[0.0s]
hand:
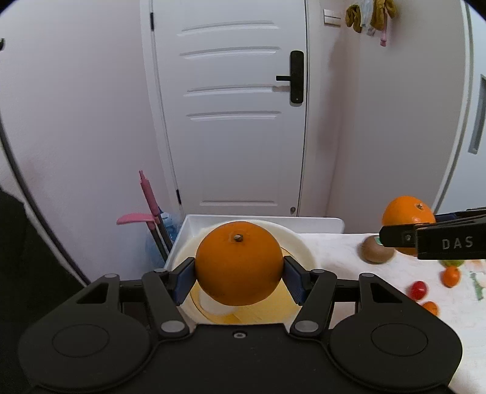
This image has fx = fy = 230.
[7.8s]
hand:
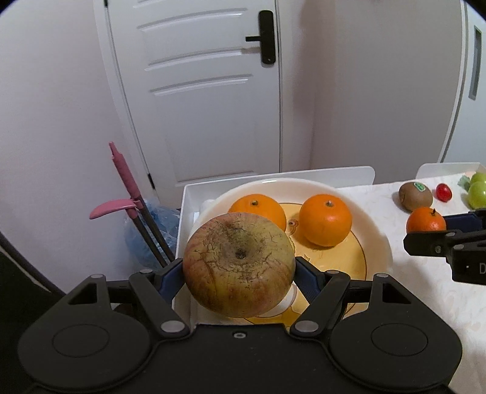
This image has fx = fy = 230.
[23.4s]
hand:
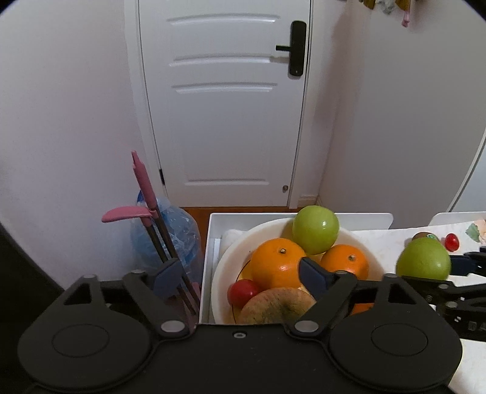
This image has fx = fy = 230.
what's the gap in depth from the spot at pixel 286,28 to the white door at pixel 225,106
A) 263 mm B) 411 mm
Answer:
A
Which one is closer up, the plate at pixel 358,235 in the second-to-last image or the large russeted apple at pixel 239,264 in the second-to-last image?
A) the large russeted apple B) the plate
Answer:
A
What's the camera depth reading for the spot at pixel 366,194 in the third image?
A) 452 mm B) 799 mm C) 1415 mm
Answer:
B
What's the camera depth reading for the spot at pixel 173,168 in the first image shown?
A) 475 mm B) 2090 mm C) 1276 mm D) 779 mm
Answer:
C
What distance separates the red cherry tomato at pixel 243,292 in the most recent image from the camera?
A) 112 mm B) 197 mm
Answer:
B
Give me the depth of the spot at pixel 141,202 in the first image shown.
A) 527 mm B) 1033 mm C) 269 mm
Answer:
B
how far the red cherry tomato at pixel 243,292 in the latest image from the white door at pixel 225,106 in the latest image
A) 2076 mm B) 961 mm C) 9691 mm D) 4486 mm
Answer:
B
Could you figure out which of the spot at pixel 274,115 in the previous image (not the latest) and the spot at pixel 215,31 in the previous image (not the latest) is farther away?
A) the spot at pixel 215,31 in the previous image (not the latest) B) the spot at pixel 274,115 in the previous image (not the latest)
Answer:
B
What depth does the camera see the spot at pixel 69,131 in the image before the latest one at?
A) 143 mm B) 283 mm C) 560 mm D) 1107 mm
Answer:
C
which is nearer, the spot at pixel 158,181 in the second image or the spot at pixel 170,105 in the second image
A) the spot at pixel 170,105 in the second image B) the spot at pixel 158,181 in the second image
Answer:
A
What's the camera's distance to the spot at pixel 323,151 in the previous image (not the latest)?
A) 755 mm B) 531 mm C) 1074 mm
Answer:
C
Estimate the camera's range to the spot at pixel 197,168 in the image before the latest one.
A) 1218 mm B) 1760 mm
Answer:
A
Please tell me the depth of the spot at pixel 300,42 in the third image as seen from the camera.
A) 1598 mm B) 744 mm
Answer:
B
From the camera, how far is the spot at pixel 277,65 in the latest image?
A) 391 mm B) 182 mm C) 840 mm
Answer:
C
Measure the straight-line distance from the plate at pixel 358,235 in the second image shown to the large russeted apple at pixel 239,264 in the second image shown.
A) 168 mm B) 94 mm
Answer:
A
